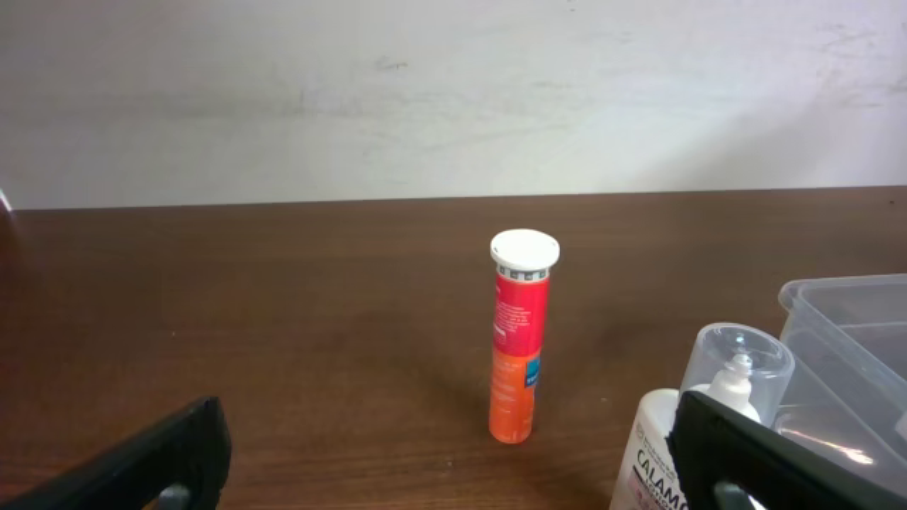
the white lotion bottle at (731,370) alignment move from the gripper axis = Right: 4.1 in; down: 1.6 in
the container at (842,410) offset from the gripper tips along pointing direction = 4.3 in
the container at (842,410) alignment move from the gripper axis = Right: 8.0 in; down: 4.2 in
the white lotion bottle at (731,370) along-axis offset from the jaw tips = 2.5 in
